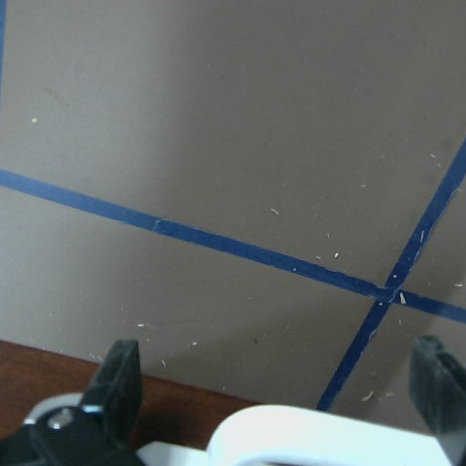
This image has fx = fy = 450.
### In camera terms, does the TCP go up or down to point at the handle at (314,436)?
Down.

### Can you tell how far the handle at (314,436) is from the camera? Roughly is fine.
Roughly 166 millimetres.

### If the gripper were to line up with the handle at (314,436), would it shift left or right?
Right.

